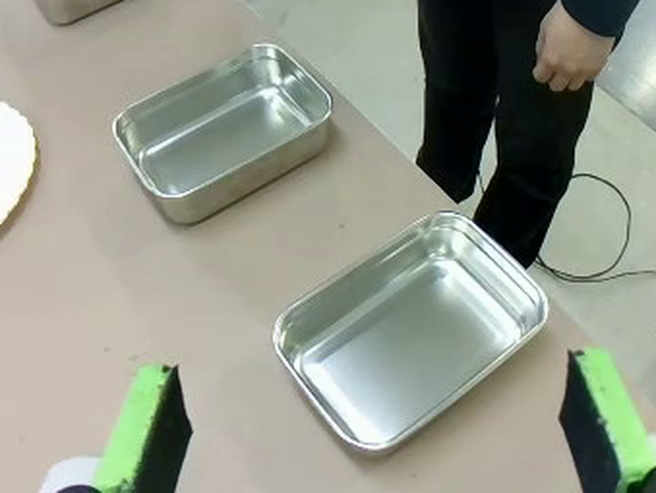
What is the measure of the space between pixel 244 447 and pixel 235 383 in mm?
53

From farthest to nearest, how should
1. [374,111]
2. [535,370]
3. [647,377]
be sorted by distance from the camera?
[374,111] > [647,377] > [535,370]

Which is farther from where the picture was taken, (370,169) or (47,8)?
(47,8)

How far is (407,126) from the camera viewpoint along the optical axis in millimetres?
1856

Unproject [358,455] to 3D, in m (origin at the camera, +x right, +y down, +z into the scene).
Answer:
(0.022, 0.154, 0.500)

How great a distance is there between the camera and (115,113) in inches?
27.55

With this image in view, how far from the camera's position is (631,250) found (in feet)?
5.26

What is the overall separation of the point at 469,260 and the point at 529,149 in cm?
61.2

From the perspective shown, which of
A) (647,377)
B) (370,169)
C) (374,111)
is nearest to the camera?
(370,169)

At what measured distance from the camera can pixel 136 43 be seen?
757 mm

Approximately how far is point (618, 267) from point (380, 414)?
1249mm

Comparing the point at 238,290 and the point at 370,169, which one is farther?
the point at 370,169

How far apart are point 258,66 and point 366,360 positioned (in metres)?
0.31

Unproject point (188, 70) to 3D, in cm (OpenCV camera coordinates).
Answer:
(-15.1, -18.8, 72.7)

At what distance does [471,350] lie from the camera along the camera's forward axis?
54.2 cm

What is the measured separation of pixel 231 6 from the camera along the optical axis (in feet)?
2.57

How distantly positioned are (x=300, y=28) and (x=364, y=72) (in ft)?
0.94

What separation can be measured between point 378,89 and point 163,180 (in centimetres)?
138.5

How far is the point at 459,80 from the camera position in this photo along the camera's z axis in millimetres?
1150

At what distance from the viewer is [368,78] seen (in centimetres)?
197.0

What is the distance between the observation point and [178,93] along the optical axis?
64.6 centimetres

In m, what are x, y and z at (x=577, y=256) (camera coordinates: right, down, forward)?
(0.596, 0.030, 1.601)

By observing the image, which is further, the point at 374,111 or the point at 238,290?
the point at 374,111
